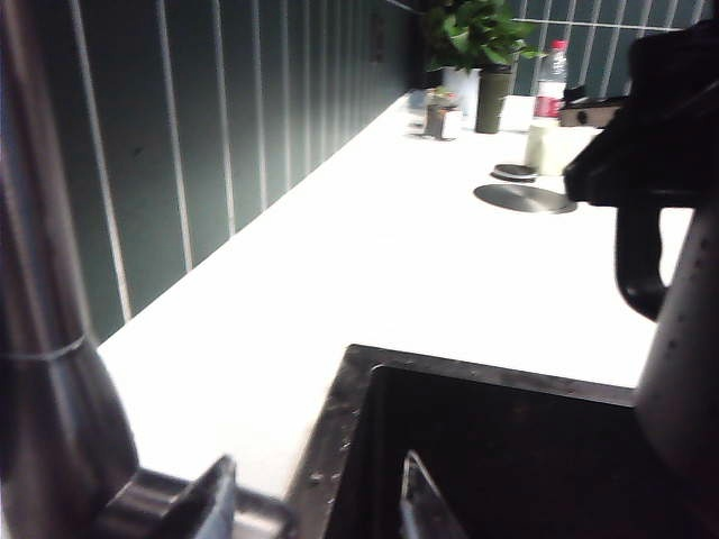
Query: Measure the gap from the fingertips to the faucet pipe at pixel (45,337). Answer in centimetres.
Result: 9.1 centimetres
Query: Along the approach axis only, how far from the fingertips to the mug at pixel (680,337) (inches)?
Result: 1.4 inches
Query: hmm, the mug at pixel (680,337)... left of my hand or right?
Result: Right
